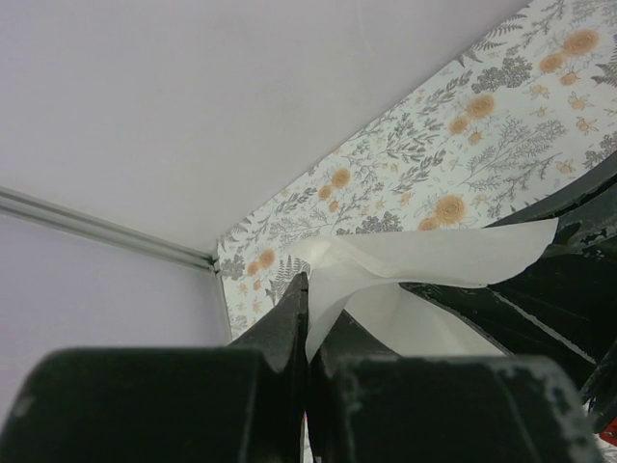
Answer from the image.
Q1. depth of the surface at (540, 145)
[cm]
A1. Approximately 51.3 centimetres

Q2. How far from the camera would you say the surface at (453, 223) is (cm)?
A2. Approximately 55.3 centimetres

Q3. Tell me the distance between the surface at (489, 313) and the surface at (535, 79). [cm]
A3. Approximately 53.4 centimetres

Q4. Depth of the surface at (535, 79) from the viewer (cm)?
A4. Approximately 54.5 centimetres

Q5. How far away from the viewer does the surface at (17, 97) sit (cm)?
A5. Approximately 49.3 centimetres

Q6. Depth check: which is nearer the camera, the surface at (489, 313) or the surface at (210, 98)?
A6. The surface at (489, 313)

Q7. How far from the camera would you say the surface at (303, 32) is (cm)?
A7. Approximately 53.8 centimetres

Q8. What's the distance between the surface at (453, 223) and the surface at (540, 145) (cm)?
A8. Approximately 15.5 centimetres

